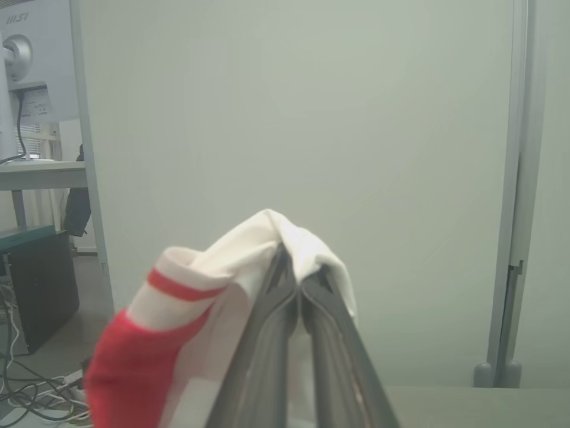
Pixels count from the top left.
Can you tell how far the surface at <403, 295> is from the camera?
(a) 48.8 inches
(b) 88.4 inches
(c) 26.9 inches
(c)
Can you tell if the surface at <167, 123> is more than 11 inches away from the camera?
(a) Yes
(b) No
(a)
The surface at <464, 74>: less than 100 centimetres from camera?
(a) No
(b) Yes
(b)
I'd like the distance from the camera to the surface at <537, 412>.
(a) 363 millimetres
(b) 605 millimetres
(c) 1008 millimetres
(a)
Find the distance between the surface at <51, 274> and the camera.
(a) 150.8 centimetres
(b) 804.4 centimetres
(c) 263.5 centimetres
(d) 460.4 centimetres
(a)
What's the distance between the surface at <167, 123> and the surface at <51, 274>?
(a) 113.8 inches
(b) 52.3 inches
(b)
